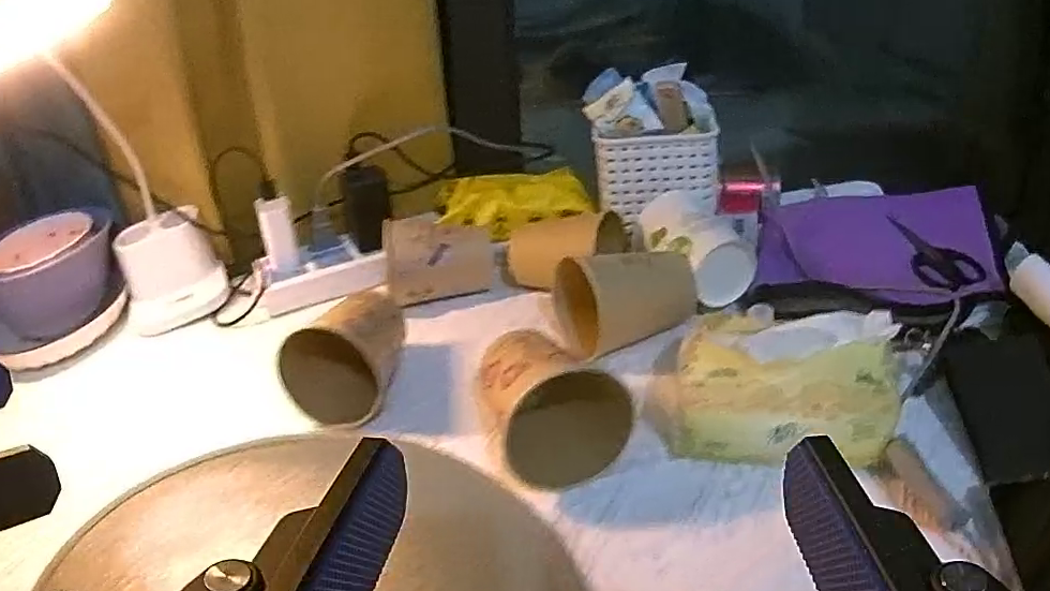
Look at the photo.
**In the camera view, does sliding the tissue pack toward the phone mean moving it right or left?**
Right.

**With a horizontal ruler's zero at the left edge of the photo, which has the larger reading, the phone or the tissue pack?**
The phone.

